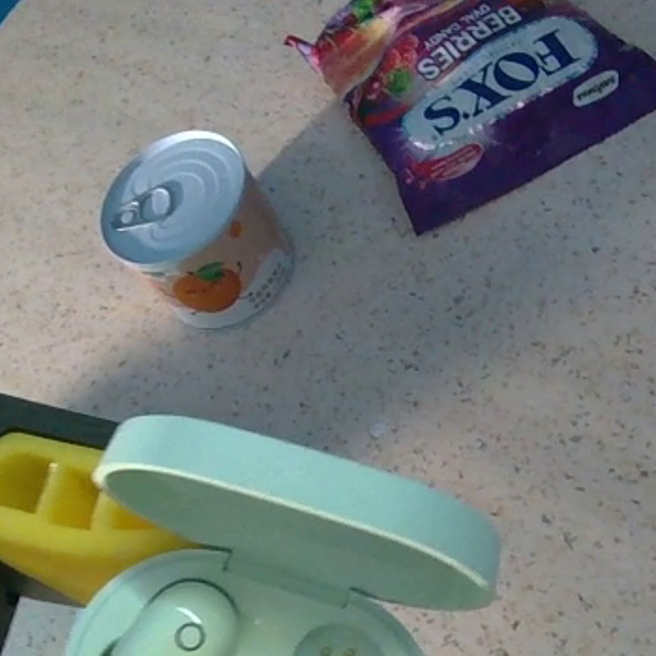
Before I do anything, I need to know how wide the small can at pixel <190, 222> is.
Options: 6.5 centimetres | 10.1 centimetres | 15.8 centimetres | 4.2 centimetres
6.5 centimetres
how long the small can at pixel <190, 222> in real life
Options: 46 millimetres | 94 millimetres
94 millimetres
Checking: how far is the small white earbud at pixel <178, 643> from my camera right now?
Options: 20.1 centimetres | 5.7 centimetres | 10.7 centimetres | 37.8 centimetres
10.7 centimetres
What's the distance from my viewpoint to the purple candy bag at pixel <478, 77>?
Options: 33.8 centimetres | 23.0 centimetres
33.8 centimetres
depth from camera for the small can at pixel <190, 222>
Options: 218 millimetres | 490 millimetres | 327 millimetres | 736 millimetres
327 millimetres
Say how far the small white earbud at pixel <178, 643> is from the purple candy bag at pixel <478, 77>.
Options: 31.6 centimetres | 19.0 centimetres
31.6 centimetres
